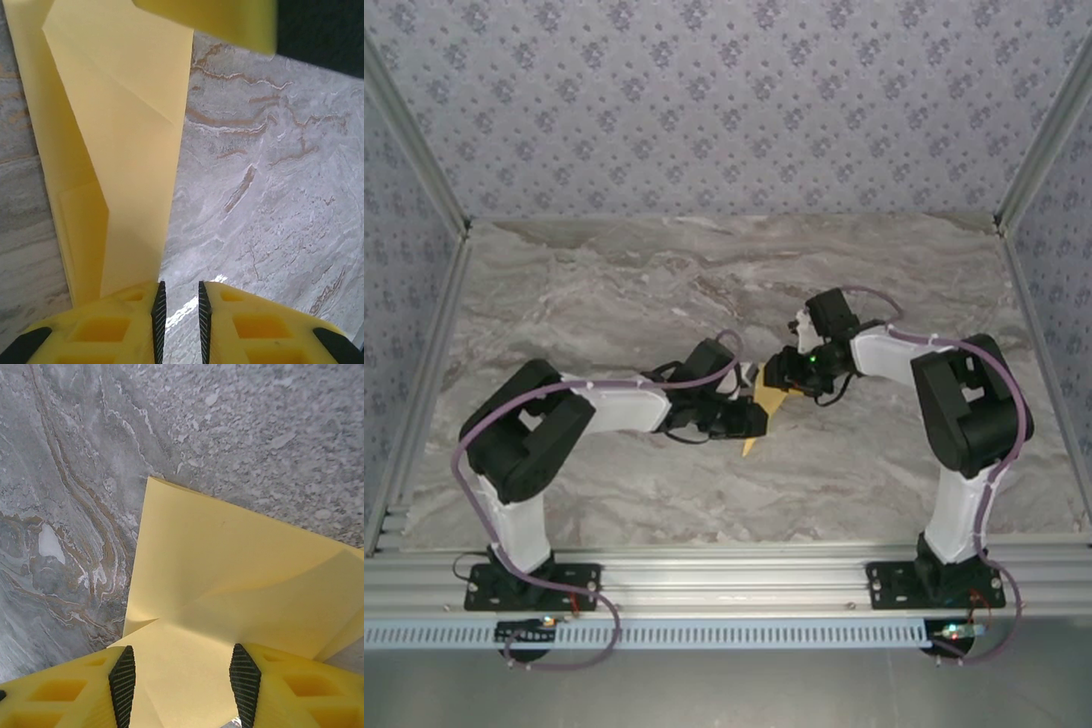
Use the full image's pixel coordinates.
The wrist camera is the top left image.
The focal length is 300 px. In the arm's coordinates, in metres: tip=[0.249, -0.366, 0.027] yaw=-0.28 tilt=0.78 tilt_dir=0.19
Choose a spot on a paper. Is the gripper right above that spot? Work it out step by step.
Paper: pixel (120, 153)
Where the gripper would land: (156, 283)
Gap right in the picture: about -0.015 m
Gap up in the picture: about 0.045 m
Picture right, in the arm's axes = (cos(yaw), sin(yaw)) = (cos(-0.28), sin(-0.28)) = (0.961, -0.276)
Picture up, in the arm's axes = (-sin(yaw), cos(yaw)) = (0.276, 0.961)
Move = gap right * picture right + gap up * picture up = -0.015 * (0.961, -0.276) + 0.045 * (0.276, 0.961) = (-0.002, 0.047) m
Target = tip + move = (0.249, -0.366) + (-0.002, 0.047) = (0.247, -0.319) m
Length of the move = sqrt((-0.002)^2 + 0.047^2) = 0.047 m
Lined up (within 0.02 m)? 0.047 >= 0.02, so no
